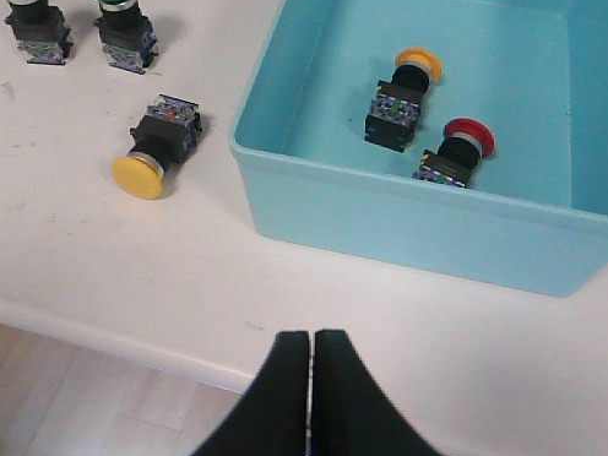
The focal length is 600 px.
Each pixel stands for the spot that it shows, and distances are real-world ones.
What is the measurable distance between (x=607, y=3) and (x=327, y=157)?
0.242 m

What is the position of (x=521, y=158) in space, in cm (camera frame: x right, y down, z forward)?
(16.8, -5.3, 46.6)

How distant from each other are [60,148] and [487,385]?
1.133ft

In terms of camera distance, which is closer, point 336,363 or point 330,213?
point 336,363

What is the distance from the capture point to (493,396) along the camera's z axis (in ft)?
1.213

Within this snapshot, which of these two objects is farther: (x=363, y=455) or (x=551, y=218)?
(x=551, y=218)

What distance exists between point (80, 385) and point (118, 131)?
2.578ft

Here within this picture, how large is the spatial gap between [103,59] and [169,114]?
0.114m

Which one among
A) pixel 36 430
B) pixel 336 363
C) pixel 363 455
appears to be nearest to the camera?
pixel 363 455

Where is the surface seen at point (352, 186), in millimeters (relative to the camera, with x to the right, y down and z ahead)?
(28, -23, 342)

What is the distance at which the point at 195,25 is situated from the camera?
1.786ft

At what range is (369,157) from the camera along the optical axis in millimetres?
465

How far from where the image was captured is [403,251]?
397 millimetres

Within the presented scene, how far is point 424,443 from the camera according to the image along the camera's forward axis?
0.251 ft

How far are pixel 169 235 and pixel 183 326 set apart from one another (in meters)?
0.070

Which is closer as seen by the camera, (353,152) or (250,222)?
(250,222)

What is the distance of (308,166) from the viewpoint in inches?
13.13

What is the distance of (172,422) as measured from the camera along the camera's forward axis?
3.558 ft

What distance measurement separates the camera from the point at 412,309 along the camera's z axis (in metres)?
0.400

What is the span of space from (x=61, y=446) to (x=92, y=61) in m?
0.781

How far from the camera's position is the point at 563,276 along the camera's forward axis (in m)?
0.376

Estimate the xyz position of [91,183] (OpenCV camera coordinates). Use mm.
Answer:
(-155, -33, 443)

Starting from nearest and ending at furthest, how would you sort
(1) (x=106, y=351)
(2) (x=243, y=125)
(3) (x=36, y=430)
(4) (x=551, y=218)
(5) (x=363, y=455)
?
1. (5) (x=363, y=455)
2. (4) (x=551, y=218)
3. (2) (x=243, y=125)
4. (1) (x=106, y=351)
5. (3) (x=36, y=430)
